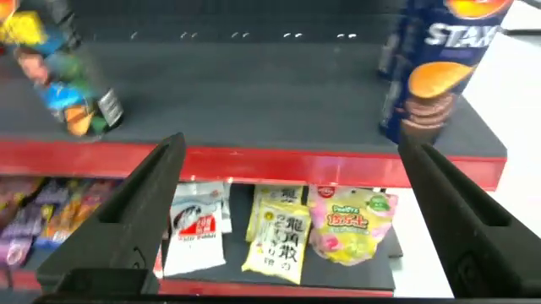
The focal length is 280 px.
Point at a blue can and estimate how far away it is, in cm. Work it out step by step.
Pixel: (435, 68)
Endpoints: (400, 42), (468, 79)
Size in pixels = sqrt((468 - 400)^2 + (79 - 42)^2) = 77 px
True size: about 6.8 cm
Depth = focal length * true size / size in pixels = 280 * 6.8 / 77 = 24.7 cm
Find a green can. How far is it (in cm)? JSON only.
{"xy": [73, 80], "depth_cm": 27.3}
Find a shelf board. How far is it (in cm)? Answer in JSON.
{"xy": [253, 93], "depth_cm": 40.5}
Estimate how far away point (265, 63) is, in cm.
47.8
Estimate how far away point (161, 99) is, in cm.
39.6
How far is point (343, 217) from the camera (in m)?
0.586
